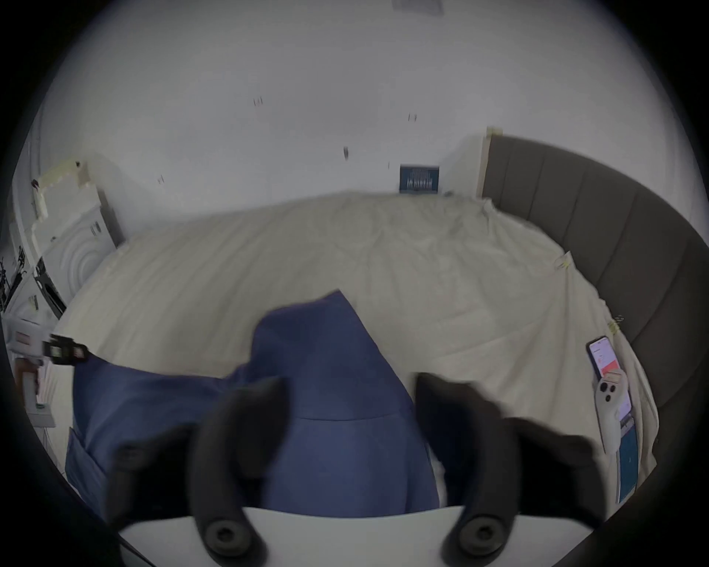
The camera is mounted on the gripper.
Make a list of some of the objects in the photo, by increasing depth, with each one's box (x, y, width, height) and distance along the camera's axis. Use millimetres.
beige bed sheet: [40, 193, 618, 320]; 329 mm
dark blue sign: [399, 165, 40, 29]; 813 mm

